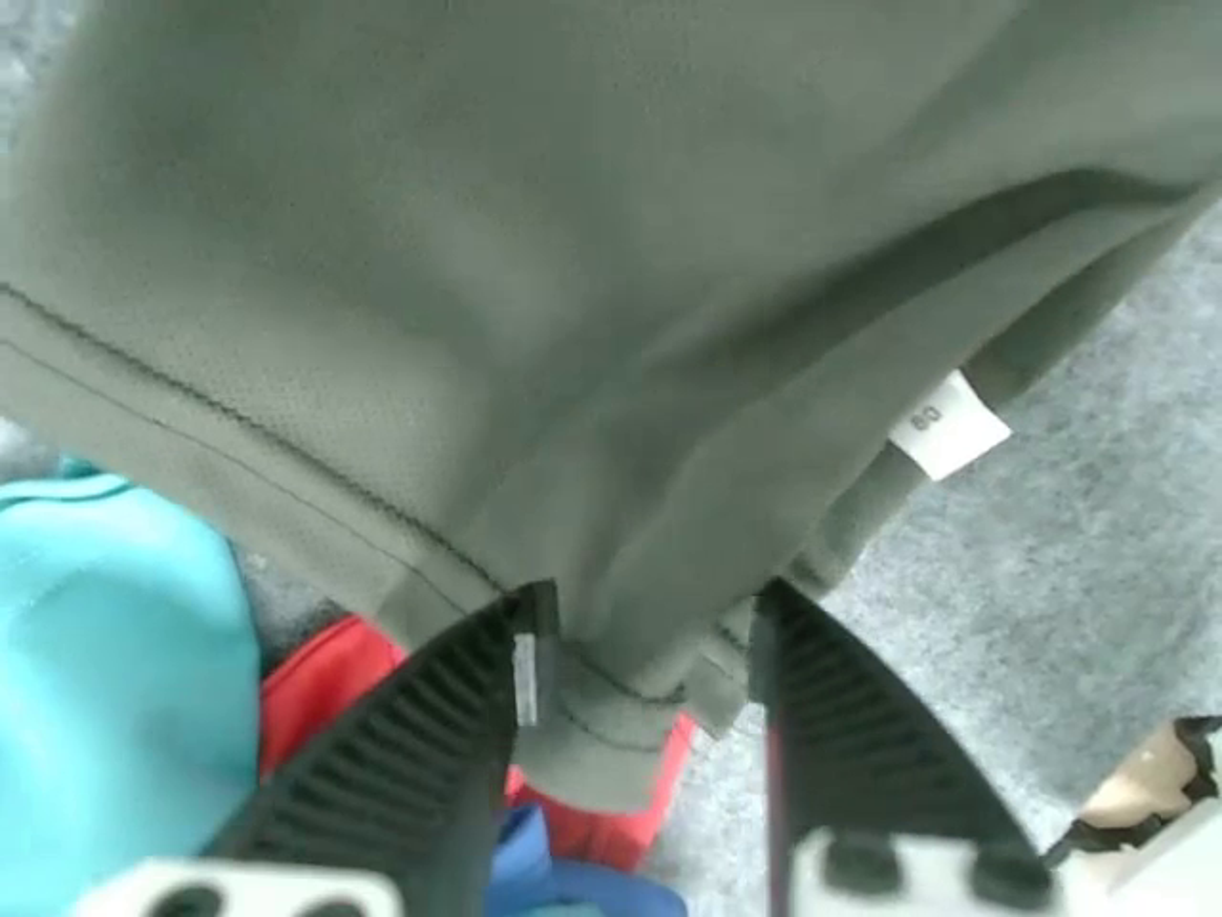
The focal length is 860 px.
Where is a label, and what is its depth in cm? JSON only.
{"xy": [940, 428], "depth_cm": 15.6}
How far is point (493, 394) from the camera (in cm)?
16.2
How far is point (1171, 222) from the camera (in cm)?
14.7
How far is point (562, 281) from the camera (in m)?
0.155
